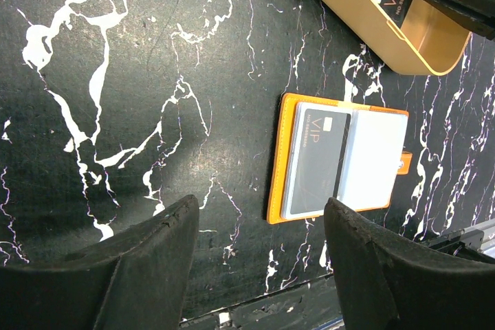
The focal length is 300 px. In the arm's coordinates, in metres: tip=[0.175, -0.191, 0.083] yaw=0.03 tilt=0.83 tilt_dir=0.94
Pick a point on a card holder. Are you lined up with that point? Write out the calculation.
Card holder: at (309, 172)
Where the gripper would land if lowered straight down: (205, 172)
Error right in the image ≈ 0.085 m
Error up in the image ≈ -0.010 m
Image right, in the arm's axes = (cos(yaw), sin(yaw)) = (cos(0.03), sin(0.03)) = (1.000, 0.030)
Image up, in the arm's axes = (-sin(yaw), cos(yaw)) = (-0.030, 1.000)
Move = error right * image right + error up * image up = 0.085 * (1.000, 0.030) + (-0.010) * (-0.030, 1.000) = (0.085, -0.007) m
Target = tip + move = (0.175, -0.191) + (0.085, -0.007) = (0.260, -0.198) m
Distance to move = sqrt(0.085^2 + (-0.007)^2) = 0.085 m
Lined up (within 0.02 m)? 0.085 >= 0.02, so no
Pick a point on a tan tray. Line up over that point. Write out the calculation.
Tan tray: at (427, 34)
Where the gripper would land if lowered straight down: (205, 172)
Error right in the image ≈ 0.232 m
Error up in the image ≈ 0.109 m
Image right, in the arm's axes = (cos(yaw), sin(yaw)) = (cos(0.03), sin(0.03)) = (1.000, 0.030)
Image up, in the arm's axes = (-sin(yaw), cos(yaw)) = (-0.030, 1.000)
Move = error right * image right + error up * image up = 0.232 * (1.000, 0.030) + 0.109 * (-0.030, 1.000) = (0.229, 0.116) m
Target = tip + move = (0.175, -0.191) + (0.229, 0.116) = (0.404, -0.075) m
Distance to move = sqrt(0.229^2 + 0.116^2) = 0.257 m
Lined up to begin with (within 0.02 m)? 0.257 >= 0.02, so no
